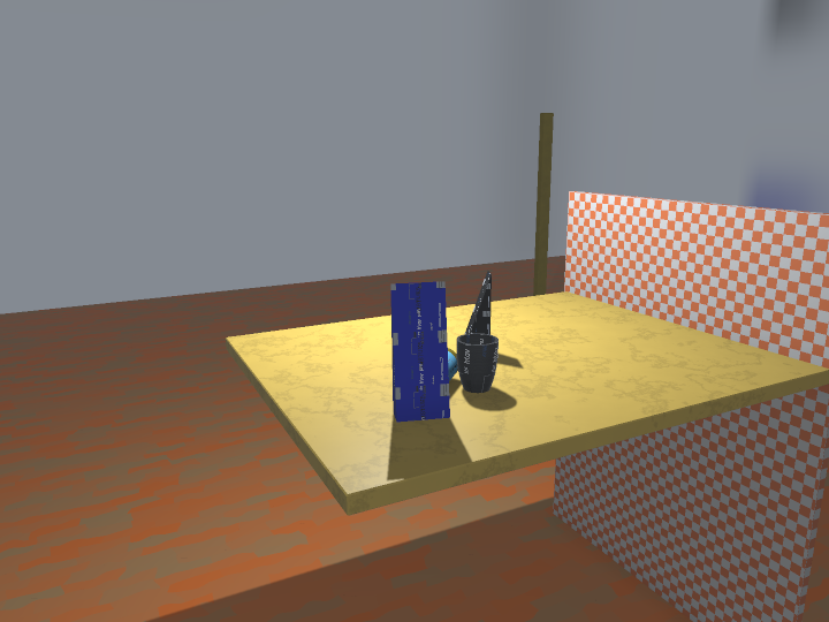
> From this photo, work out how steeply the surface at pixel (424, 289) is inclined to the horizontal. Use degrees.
79
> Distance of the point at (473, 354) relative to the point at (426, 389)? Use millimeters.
125
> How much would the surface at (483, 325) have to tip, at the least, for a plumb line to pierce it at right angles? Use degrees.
90
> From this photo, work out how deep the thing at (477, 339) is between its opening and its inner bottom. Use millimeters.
86
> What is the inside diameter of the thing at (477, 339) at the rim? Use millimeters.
63
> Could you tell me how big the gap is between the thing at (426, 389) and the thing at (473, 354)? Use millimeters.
71
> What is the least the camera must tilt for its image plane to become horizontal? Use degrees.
76
